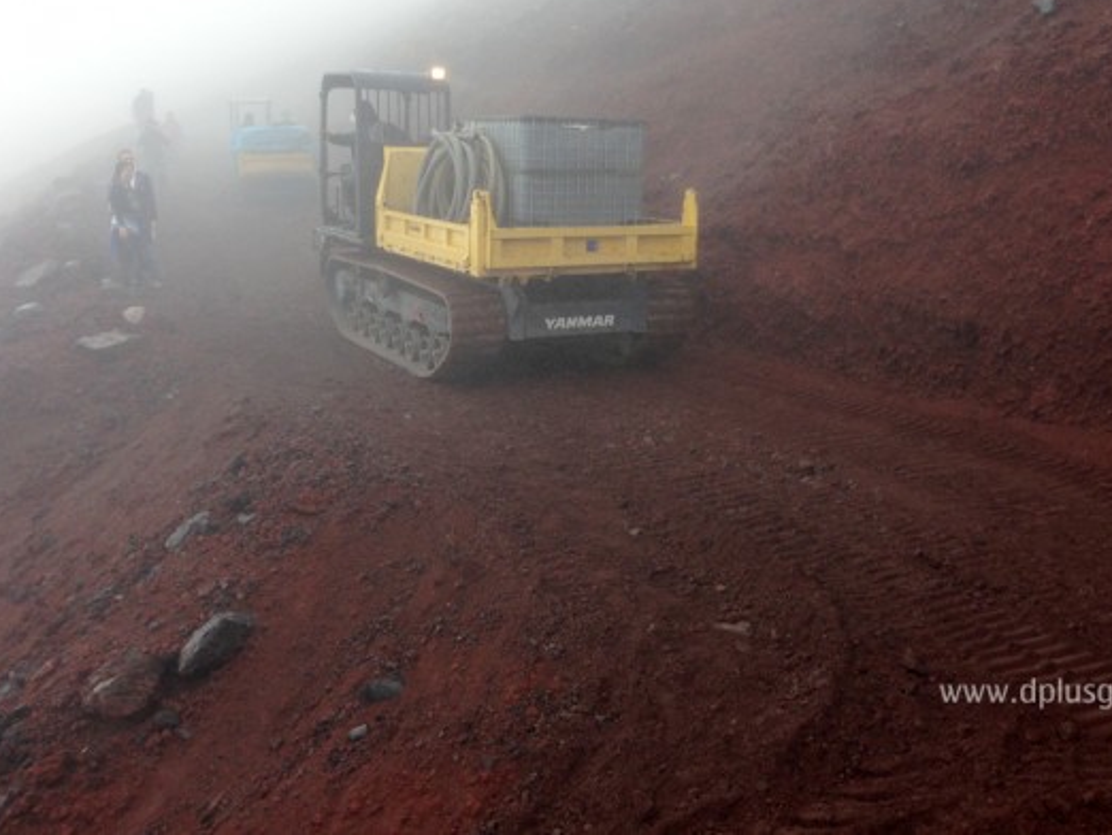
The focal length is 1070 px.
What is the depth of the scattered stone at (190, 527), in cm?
661.7
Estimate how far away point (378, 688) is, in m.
4.79
